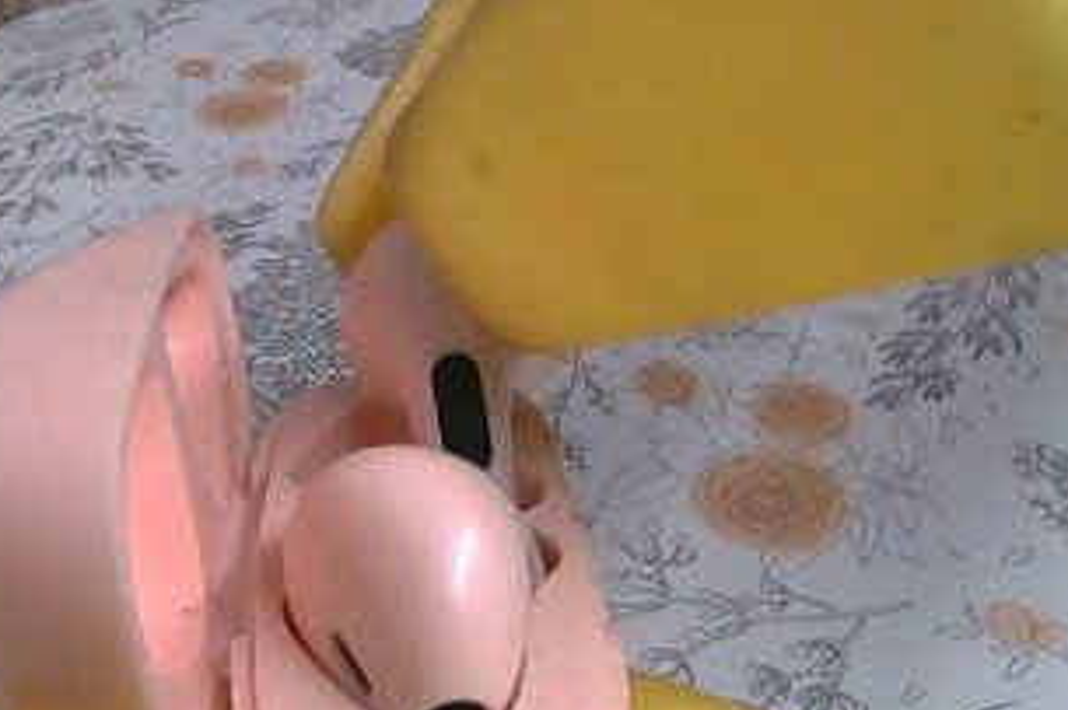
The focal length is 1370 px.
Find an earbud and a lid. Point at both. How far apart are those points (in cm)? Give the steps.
Earbud: at (407, 564), depth ~ 6.5 cm
Lid: at (64, 501), depth ~ 6.0 cm
Offset in the image plane ~ 1.6 cm
Depth offset = 6.5 - 6.0 = 0.5 cm
Total distance = sqrt(offset in the image plane**2 + depth offset**2) = sqrt(1.6**2 + 0.5**2) = 1.7 cm
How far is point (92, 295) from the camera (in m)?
0.076
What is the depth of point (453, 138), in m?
0.072
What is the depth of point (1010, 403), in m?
0.388
